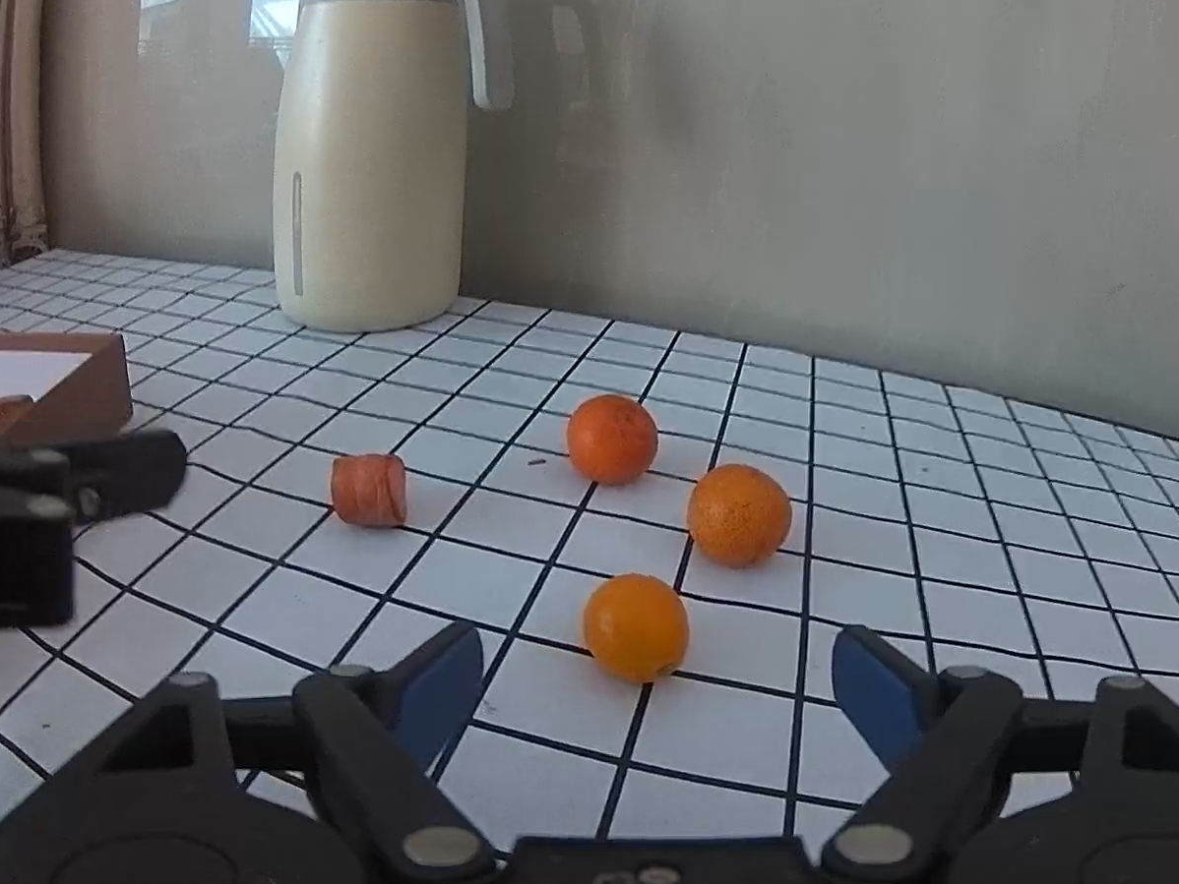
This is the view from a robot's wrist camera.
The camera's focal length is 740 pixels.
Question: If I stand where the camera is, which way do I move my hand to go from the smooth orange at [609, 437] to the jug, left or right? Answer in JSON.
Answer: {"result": "left"}

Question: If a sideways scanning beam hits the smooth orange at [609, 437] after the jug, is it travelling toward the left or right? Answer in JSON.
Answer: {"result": "right"}

